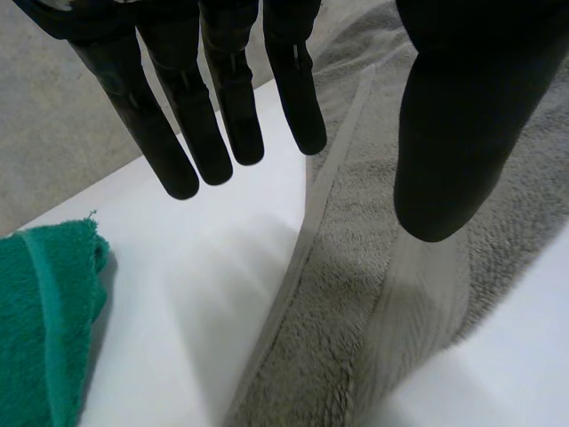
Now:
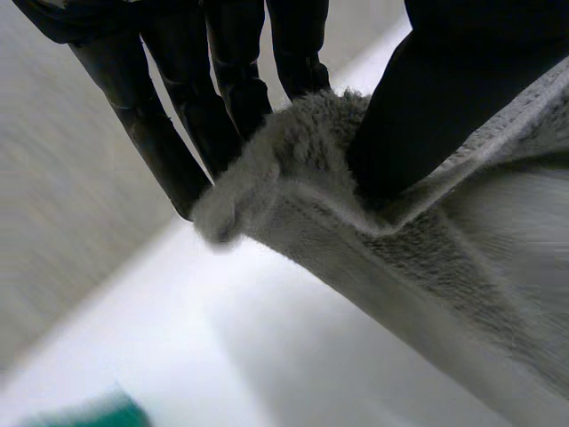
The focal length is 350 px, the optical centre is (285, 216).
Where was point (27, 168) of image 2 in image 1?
[31, 42]
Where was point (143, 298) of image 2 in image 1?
[122, 180]
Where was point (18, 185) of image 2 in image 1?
[20, 56]
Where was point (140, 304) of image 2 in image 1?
[118, 185]
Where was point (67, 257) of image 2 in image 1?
[58, 137]
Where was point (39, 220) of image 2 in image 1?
[36, 95]
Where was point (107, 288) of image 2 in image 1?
[91, 177]
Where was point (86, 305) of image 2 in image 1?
[69, 188]
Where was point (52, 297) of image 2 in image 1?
[39, 172]
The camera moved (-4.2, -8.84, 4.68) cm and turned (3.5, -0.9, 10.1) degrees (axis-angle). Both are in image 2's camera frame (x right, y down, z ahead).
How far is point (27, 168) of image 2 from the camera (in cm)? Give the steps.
In image 1: (31, 42)
Lens distortion: small
Without the rotation = (31, 42) rotated by (-3.5, 0.9, -10.1) degrees = (21, 114)
Shift in y = 114 - 168 = -54 px
Pixels from centre = 114 - 216 = -102 px
Depth = (focal length * move down - pixels from centre * move ahead) / shift = (350 * (-8.84) - (-102) * 4.68) / (-54) = (-3094 - (-477.36)) / (-54) = -2616.64 / (-54) = 48.5 cm
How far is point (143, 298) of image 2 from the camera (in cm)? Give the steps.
In image 1: (122, 180)
Lens distortion: small
Without the rotation = (122, 180) rotated by (-3.5, 0.9, -10.1) degrees = (127, 230)
Shift in y = 230 - 298 = -68 px
Pixels from centre = 230 - 216 = 14 px
Depth = (focal length * move down - pixels from centre * move ahead) / shift = (350 * (-8.84) - 14 * 4.68) / (-68) = (-3094 - 65.52) / (-68) = -3159.52 / (-68) = 46.5 cm
